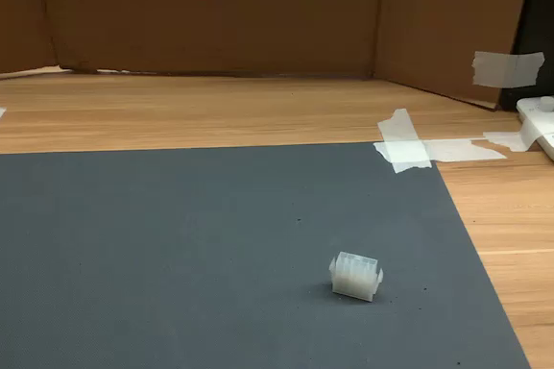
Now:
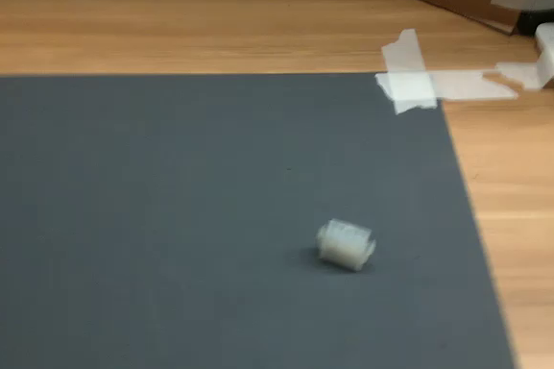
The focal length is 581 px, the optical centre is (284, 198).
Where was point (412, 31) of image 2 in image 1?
[404, 110]
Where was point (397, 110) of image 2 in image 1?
[396, 170]
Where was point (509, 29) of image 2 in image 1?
[492, 106]
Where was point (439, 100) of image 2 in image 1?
[433, 161]
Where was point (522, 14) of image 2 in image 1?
[503, 92]
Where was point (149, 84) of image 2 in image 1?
[167, 154]
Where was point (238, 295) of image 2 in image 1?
[254, 323]
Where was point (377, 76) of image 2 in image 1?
[375, 144]
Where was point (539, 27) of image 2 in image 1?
[518, 101]
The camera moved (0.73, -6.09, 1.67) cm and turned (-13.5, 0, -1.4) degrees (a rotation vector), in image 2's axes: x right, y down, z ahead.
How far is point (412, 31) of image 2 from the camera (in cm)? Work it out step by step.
Match in image 1: (404, 110)
Lens distortion: small
Without the rotation = (404, 110) rotated by (13.5, 0, 1.4) degrees = (416, -35)
Parallax in y = -35 - 31 = -66 px
Pixels from centre = -35 - 198 = -233 px
Depth = (focal length * move down - pixels from centre * move ahead) / parallax = (581 * (-6.09) - (-233) * 1.67) / (-66) = (-3538.29 - (-389.11)) / (-66) = -3149.18 / (-66) = 47.7 cm
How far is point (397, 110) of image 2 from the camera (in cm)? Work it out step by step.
Match in image 1: (396, 170)
Lens distortion: small
Without the rotation = (396, 170) rotated by (13.5, 0, 1.4) degrees = (403, 31)
Parallax in y = 31 - 110 = -79 px
Pixels from centre = 31 - 198 = -167 px
Depth = (focal length * move down - pixels from centre * move ahead) / parallax = (581 * (-6.09) - (-167) * 1.67) / (-79) = (-3538.29 - (-278.89)) / (-79) = -3259.4 / (-79) = 41.3 cm
